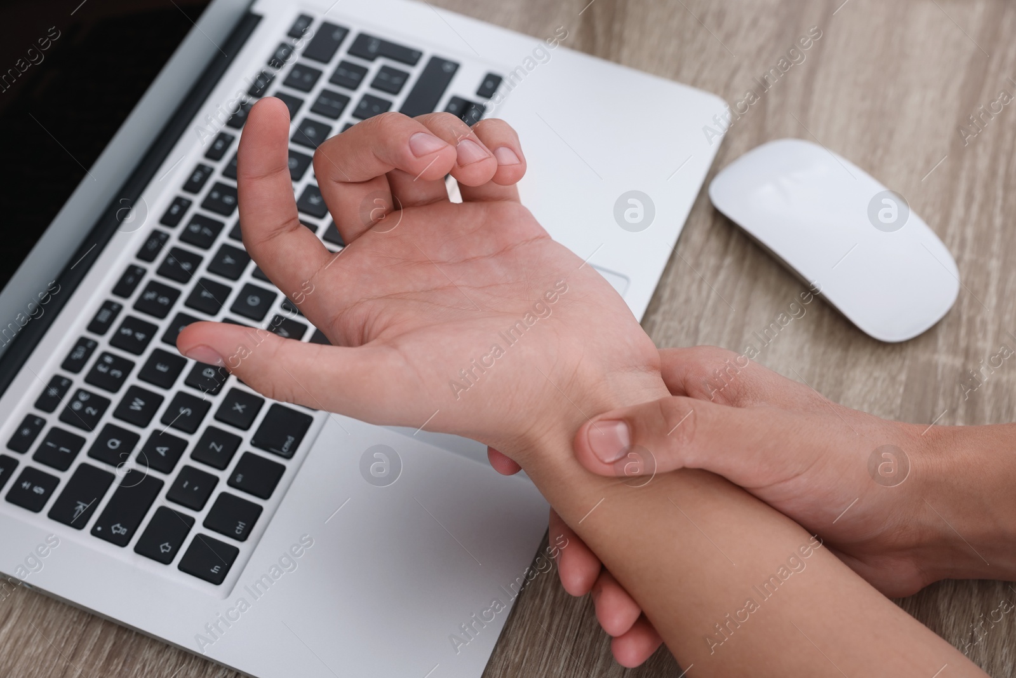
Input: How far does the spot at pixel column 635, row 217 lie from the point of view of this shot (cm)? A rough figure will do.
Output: 42 centimetres
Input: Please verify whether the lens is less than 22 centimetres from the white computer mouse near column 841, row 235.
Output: no
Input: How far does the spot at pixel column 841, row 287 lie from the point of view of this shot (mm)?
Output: 403 millimetres
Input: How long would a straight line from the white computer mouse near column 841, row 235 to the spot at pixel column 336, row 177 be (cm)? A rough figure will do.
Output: 20 centimetres
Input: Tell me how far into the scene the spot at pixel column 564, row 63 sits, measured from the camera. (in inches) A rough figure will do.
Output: 18 inches
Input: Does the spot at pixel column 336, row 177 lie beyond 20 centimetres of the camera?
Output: yes
